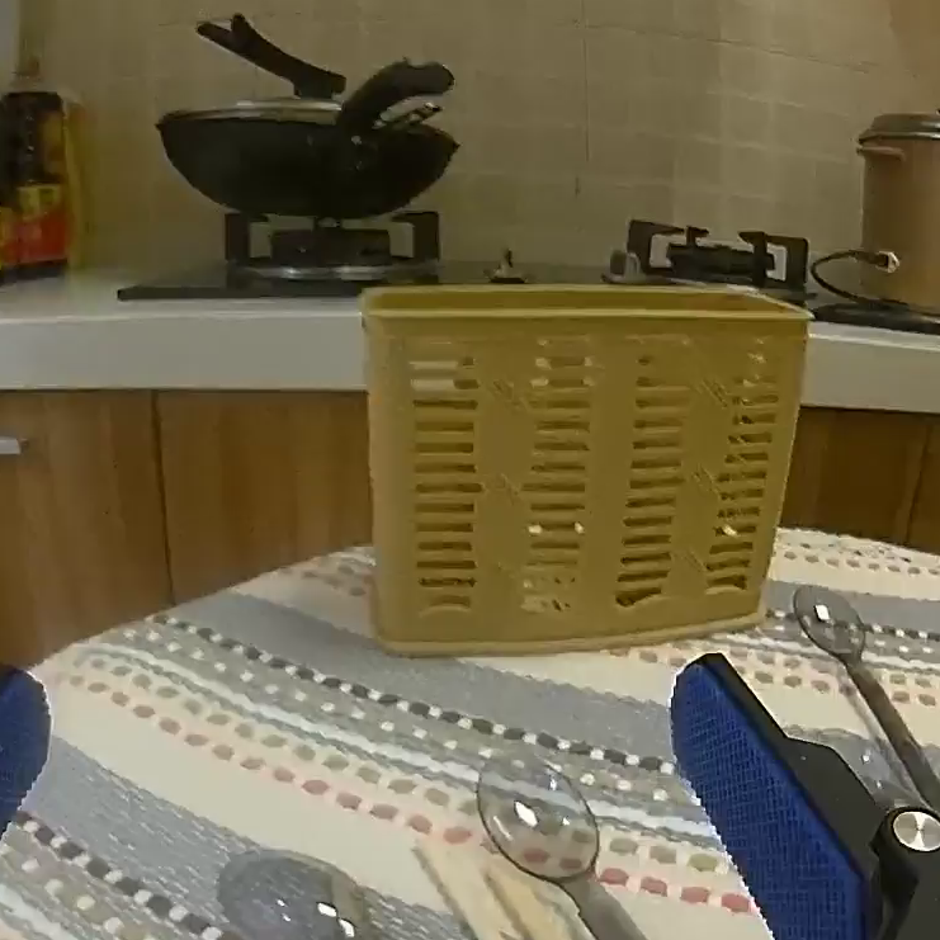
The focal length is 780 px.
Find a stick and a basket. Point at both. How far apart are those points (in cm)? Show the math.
Stick: at (457, 881), depth ≈ 20.7 cm
Basket: at (576, 457), depth ≈ 29.4 cm
Offset in the image plane ≈ 13.7 cm
Depth offset = 29.4 − 20.7 = 8.7 cm
Distance = √(offset in the image plane² + depth offset²) = √(13.7² + 8.7²) = 16.2 cm
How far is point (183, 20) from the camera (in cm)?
97.3
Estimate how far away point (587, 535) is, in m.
0.305
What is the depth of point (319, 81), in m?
0.742
